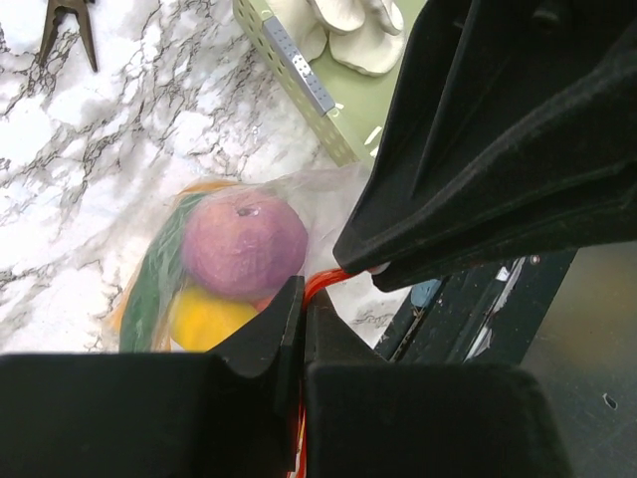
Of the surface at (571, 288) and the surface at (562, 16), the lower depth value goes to the surface at (562, 16).
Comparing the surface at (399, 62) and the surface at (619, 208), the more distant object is the surface at (399, 62).
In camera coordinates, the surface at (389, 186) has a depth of 4.4 inches.
